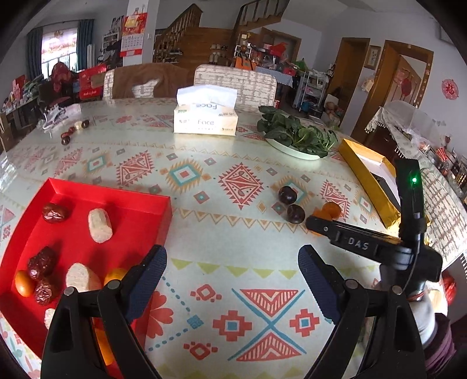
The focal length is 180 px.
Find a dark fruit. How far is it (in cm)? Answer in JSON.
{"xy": [295, 213], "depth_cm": 23.1}
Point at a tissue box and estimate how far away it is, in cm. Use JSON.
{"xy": [198, 119], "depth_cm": 34.9}
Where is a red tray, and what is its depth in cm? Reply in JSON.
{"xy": [140, 217], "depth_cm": 20.4}
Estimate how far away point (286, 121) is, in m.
0.376
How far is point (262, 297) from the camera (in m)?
0.166
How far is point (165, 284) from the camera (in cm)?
15.9
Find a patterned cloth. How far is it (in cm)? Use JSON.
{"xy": [256, 87], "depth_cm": 76.5}
